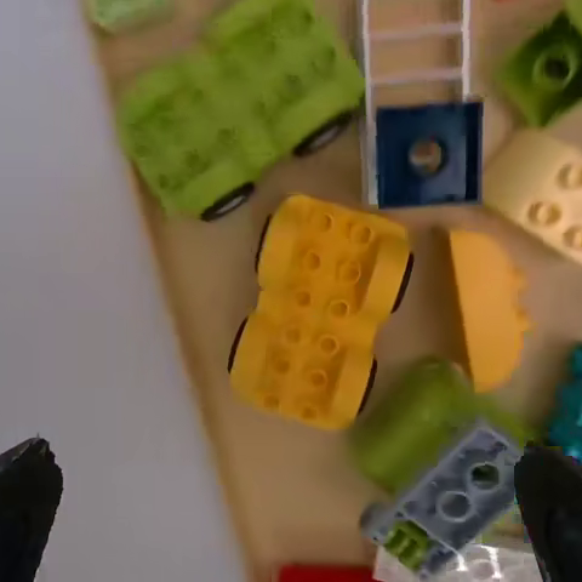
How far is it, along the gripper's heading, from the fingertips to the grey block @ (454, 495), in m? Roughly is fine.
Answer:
0.06 meters
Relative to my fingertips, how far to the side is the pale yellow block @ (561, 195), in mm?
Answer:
right: 108 millimeters
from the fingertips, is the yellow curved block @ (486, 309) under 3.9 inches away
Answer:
no
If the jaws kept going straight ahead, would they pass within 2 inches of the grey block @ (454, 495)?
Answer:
no
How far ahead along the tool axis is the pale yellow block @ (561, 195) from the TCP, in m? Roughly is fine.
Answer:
0.11 meters
